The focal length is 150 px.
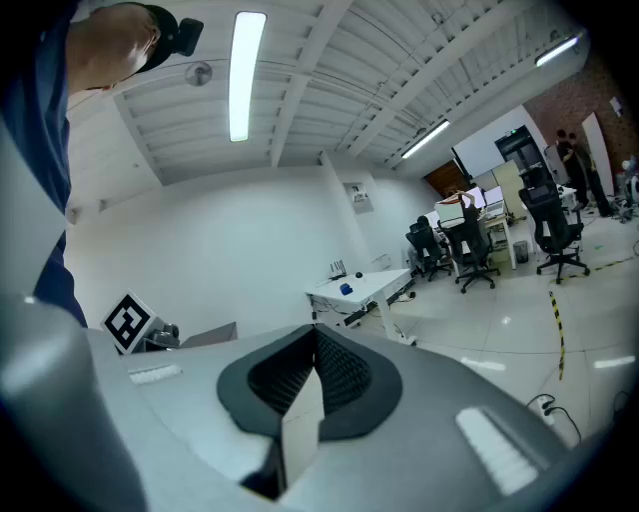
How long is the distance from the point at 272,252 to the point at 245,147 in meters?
1.513

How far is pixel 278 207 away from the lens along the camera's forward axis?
6.626 feet

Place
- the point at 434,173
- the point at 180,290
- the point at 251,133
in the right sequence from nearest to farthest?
the point at 180,290 < the point at 251,133 < the point at 434,173

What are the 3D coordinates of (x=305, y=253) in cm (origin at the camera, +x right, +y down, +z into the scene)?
(-14.9, 1.2, 204.1)

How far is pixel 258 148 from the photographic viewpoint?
6.061 feet

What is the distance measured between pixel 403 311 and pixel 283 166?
2.775m

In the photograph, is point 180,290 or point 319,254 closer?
point 180,290

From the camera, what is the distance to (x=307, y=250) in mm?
2065

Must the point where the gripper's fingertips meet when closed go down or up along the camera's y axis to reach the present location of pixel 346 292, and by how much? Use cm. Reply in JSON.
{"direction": "down", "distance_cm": 25.0}

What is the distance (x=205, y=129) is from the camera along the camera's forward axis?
120.9cm

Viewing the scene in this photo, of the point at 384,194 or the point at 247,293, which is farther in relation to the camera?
the point at 384,194

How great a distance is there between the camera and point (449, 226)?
139.5 centimetres

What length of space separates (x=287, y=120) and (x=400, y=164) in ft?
11.313

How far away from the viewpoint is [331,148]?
7.871ft

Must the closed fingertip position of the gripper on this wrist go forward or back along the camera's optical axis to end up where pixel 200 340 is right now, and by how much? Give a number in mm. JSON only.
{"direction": "forward", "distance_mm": 1017}

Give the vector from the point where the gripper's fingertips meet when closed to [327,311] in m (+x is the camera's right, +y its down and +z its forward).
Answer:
(0.159, 0.694, 1.744)

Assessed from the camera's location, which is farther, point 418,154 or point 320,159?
point 418,154

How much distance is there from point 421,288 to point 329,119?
9.743 ft

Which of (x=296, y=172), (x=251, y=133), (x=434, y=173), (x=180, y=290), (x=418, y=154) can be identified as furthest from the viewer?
(x=434, y=173)

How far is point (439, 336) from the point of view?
105.4cm

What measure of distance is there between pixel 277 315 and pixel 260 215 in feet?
4.220

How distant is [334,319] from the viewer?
1848mm

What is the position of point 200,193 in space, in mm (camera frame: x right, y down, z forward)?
(-1508, -770, 1626)

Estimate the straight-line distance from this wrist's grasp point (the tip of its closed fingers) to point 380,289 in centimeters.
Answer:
97.7

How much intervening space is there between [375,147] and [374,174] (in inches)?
23.57

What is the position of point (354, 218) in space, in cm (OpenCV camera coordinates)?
(59.7, -52.4, 225.8)

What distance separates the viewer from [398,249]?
8.354 ft
